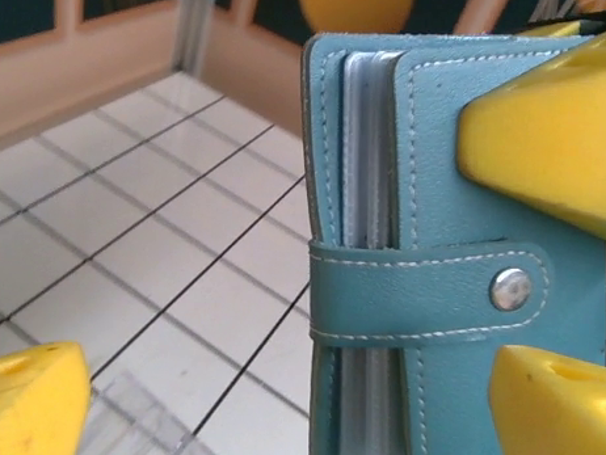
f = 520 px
Is the gripper lined up with the card holder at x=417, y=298 to within 5 cm? True or false?
Answer:
True
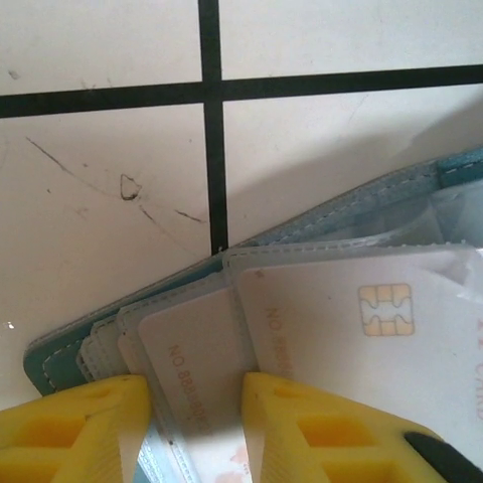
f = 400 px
Is the gripper lined up with the card holder at x=425, y=203 to within 4 cm? True or false?
Answer:
False
